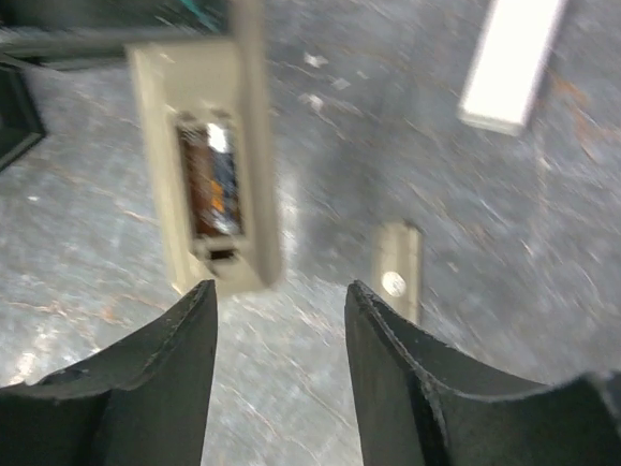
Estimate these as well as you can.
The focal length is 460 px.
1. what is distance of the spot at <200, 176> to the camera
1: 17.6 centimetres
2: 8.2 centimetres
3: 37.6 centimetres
1
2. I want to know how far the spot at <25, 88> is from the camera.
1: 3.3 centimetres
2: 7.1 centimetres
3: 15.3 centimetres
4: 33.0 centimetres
4
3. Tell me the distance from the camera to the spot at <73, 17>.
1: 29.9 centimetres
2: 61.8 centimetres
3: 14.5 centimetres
3
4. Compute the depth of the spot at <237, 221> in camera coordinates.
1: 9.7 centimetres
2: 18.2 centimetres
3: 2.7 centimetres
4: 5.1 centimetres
2
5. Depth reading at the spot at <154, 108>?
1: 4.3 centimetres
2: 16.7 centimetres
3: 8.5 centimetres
2
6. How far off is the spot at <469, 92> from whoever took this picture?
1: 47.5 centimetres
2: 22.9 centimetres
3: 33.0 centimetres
2
